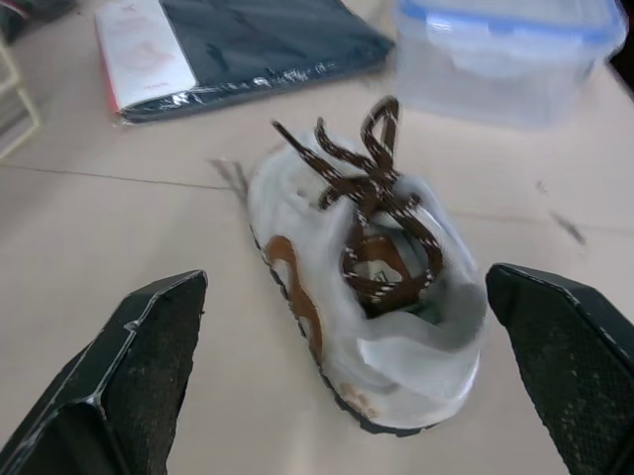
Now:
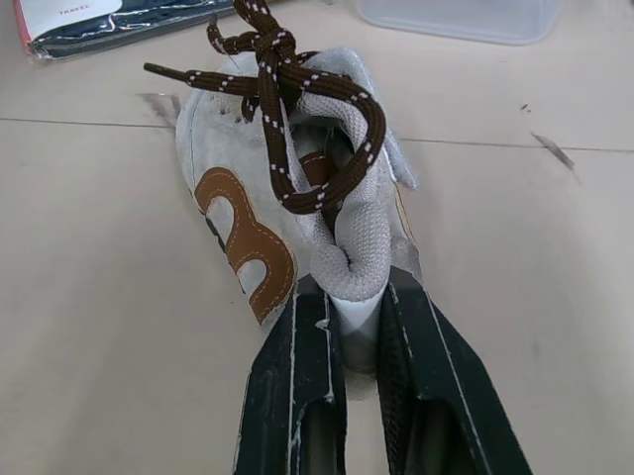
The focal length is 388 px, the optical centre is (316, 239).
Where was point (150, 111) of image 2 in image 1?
[216, 174]
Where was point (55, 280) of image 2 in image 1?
hidden
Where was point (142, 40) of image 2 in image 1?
[205, 112]
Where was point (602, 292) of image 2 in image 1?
hidden
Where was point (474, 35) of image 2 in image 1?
[495, 123]
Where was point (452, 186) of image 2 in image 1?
[480, 255]
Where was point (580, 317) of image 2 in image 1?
hidden
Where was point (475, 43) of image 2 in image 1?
[495, 128]
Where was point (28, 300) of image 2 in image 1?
hidden
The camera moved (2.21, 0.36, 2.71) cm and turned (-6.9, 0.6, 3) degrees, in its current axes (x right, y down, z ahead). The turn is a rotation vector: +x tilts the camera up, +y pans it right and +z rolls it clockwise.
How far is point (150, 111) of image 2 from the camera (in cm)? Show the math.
Match in image 1: (216, 174)
Lens distortion: small
Without the rotation = (216, 174) rotated by (6.9, -0.6, -3) degrees = (204, 130)
Shift in x = 204 - 150 = 54 px
Pixels from centre = 204 - 316 = -112 px
Depth = (focal length * move right - pixels from centre * move ahead) / shift = (388 * 2.21 - (-112) * 2.71) / 54 = (857.48 - (-303.52)) / 54 = 1161 / 54 = 21.5 cm
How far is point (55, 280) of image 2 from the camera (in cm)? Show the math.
Match in image 1: hidden, so can't triangulate
Estimated depth ~ 15.3 cm
